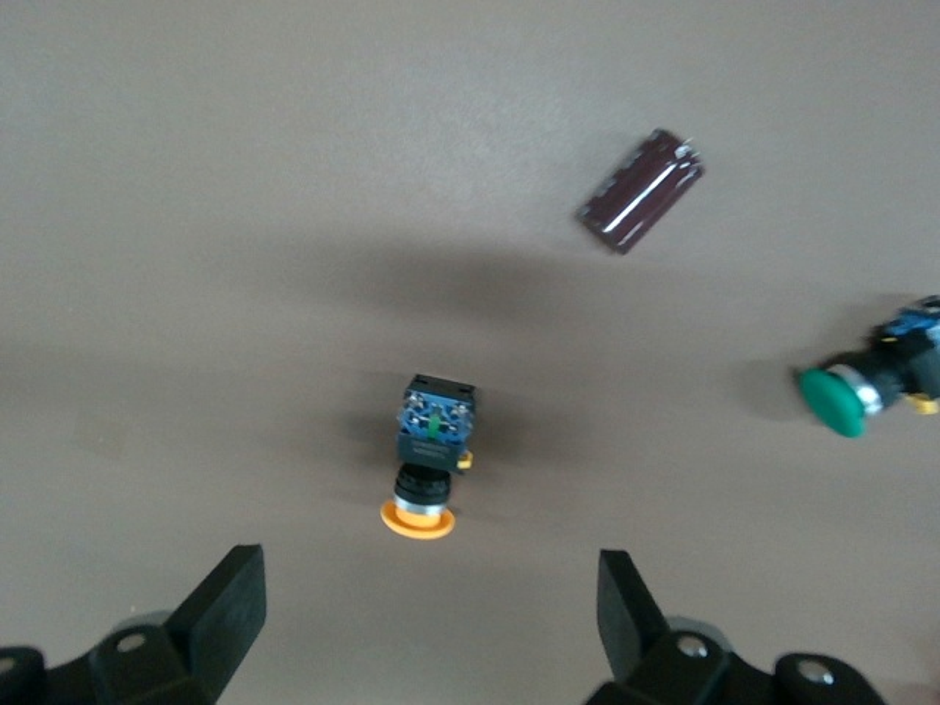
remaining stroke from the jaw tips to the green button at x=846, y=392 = 0.105m
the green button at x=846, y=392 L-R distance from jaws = 0.188m right
